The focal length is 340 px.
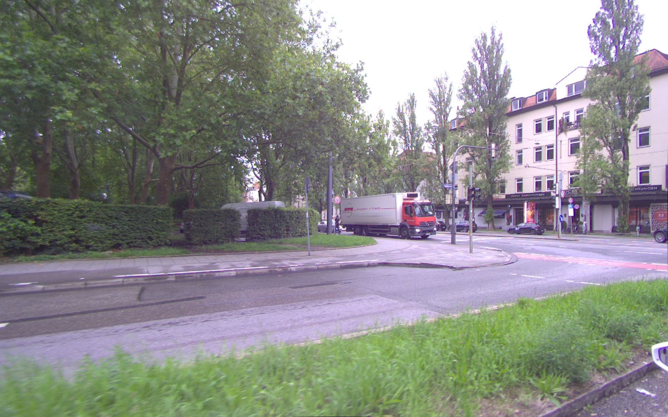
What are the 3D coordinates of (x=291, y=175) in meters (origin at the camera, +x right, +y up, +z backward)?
(-4.57, 3.43, -34.44)

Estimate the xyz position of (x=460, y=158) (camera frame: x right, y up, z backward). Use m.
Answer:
(22.60, 9.09, -62.28)

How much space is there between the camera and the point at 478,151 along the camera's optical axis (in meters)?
50.4

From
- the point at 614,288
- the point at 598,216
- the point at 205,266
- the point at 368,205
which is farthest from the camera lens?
the point at 598,216

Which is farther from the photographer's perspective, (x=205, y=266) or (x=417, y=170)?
(x=417, y=170)

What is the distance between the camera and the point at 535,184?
53618 millimetres

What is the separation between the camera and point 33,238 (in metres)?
10.3

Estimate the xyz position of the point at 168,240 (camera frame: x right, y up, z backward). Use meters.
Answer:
(-7.72, -1.31, -15.76)

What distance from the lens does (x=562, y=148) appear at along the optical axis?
46950 millimetres

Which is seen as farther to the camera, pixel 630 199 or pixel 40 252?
pixel 630 199

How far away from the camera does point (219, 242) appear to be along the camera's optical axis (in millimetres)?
15447

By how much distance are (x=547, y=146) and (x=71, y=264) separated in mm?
56840

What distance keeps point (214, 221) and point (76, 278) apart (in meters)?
7.73

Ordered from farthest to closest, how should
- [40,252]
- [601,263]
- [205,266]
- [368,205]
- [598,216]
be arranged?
[598,216]
[368,205]
[601,263]
[40,252]
[205,266]

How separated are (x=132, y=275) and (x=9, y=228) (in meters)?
5.01

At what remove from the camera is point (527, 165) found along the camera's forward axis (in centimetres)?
5251

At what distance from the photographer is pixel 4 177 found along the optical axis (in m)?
38.4

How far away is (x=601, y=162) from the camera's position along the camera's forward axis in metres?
35.8

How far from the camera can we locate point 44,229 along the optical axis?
10.5 metres

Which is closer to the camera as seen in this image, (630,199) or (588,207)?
(630,199)

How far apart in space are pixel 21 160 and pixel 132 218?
115ft

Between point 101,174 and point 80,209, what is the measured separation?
49.2 metres

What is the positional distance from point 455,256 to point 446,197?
27.5 feet
